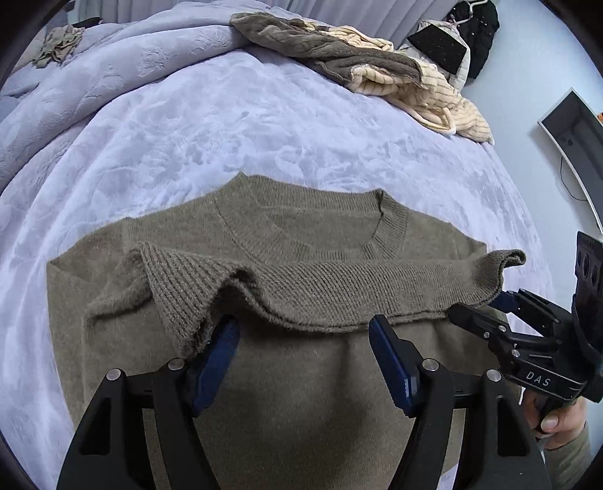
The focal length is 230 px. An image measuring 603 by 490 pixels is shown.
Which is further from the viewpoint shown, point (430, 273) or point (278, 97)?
point (278, 97)

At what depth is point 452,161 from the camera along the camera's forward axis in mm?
325

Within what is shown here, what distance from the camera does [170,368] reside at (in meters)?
0.067

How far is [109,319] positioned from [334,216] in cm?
19.0

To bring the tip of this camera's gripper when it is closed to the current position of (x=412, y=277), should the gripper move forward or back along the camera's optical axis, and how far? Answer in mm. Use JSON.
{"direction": "forward", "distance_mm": 27}

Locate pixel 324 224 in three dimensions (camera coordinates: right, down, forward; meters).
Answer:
(0.017, -0.027, 0.192)

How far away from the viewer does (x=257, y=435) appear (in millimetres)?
103

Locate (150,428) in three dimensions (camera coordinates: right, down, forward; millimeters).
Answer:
(-88, 99, 84)

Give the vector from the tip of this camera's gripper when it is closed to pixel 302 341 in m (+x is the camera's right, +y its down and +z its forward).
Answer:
(0.000, 0.016, 0.003)

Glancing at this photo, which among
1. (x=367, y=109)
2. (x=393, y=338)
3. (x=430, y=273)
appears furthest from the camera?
(x=367, y=109)

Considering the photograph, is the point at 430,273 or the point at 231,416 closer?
the point at 231,416

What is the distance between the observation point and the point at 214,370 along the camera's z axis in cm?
7.8

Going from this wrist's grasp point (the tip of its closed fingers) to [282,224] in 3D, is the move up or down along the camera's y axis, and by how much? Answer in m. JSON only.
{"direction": "up", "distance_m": 0.060}

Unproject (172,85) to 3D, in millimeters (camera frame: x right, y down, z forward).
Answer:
(-175, -229, 209)

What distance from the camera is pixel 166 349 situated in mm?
111

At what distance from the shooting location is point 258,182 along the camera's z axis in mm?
178

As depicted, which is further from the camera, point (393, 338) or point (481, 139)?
point (481, 139)

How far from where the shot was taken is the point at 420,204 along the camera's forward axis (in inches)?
9.89

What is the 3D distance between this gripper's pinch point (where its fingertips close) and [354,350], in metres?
0.042

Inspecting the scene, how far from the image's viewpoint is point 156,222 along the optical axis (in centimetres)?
13.9

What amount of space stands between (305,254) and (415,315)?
0.094 m

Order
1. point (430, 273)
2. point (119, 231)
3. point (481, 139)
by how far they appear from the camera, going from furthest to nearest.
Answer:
point (481, 139), point (430, 273), point (119, 231)

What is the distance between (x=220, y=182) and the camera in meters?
0.175

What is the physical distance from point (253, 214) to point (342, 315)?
0.096 meters

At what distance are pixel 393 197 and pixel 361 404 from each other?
0.208 m

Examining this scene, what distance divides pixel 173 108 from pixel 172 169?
98 mm

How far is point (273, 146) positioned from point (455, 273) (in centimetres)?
20.6
